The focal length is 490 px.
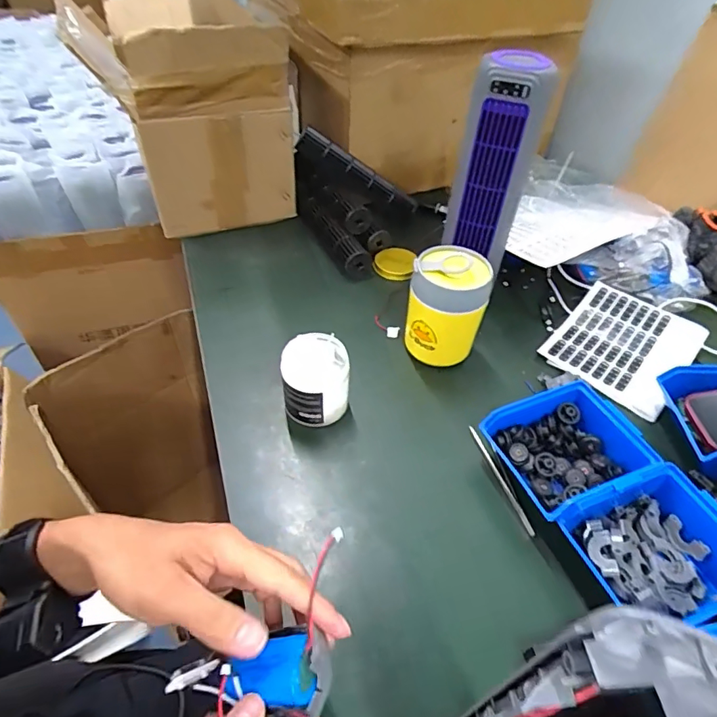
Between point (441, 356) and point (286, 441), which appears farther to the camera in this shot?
point (441, 356)

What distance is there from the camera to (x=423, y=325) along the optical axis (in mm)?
593

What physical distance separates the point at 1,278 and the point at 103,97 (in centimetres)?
56.1

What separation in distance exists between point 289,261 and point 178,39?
32.1cm

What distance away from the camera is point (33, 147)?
1.22 metres

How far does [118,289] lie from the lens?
4.269 feet

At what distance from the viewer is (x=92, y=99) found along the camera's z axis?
4.455 ft

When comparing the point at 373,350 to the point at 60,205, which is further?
the point at 60,205

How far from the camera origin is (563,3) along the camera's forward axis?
773 millimetres

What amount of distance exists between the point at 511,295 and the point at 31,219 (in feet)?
3.67

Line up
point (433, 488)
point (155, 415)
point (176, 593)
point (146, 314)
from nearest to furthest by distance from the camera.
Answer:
point (176, 593), point (433, 488), point (155, 415), point (146, 314)

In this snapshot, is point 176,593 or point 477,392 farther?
point 477,392

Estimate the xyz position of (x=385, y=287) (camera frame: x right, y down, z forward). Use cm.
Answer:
(4.1, -11.0, 75.4)

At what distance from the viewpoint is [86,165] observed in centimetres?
115.9

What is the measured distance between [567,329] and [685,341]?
0.15 meters

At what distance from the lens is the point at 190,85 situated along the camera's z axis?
653 millimetres

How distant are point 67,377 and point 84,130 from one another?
801 mm

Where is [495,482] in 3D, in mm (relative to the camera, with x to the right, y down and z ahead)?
(147, 134, 521)

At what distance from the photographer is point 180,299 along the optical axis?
4.412 ft

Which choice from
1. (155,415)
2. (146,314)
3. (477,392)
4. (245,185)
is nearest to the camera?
(477,392)

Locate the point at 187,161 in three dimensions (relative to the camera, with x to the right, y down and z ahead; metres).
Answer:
(-0.261, -0.301, 0.742)

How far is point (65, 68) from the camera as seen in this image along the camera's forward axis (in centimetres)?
147.1

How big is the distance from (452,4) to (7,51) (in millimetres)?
1649
